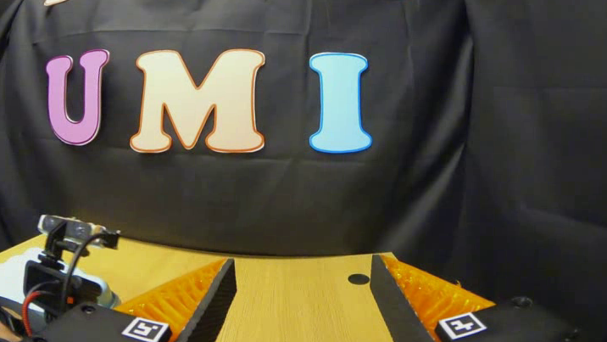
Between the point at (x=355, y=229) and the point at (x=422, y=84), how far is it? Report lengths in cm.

54.9 cm

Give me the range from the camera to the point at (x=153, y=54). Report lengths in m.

0.601 m

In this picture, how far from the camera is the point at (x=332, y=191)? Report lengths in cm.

75.3 cm

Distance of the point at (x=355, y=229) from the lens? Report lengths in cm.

80.0 cm

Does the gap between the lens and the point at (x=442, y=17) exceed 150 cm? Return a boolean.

False

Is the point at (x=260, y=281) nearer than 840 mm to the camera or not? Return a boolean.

True

